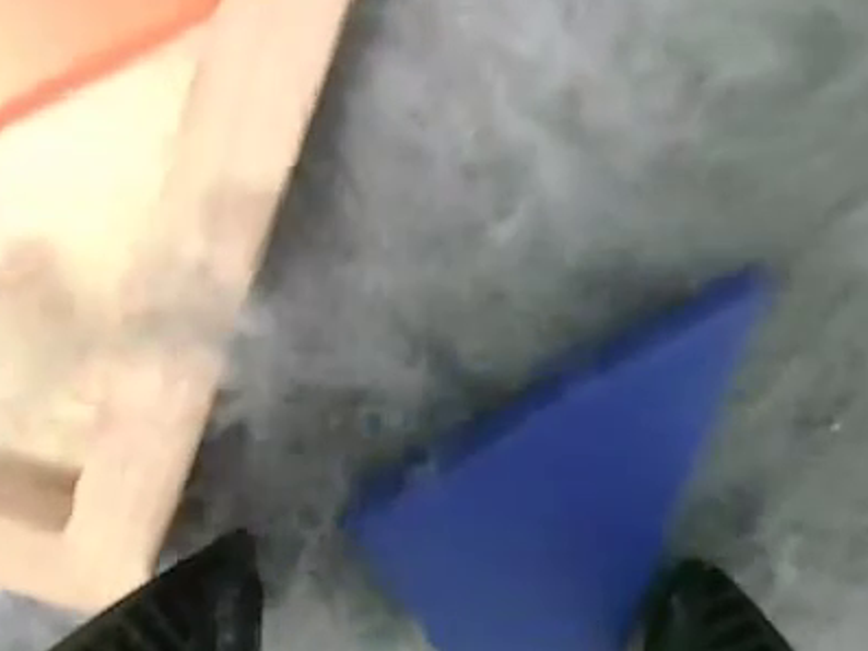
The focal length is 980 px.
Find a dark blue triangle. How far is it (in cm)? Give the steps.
Pixel: (558, 521)
Edges: (435, 447), (664, 541)
Apparent size = √((664 - 435)² + (541 - 447)²) = 248 px
True size ≈ 2.8 cm
Distance from the camera = focal length · true size / apparent size = 980 · 2.8 / 248 = 11.1 cm
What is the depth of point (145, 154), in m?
0.09
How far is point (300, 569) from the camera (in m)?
0.12
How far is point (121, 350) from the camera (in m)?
0.10
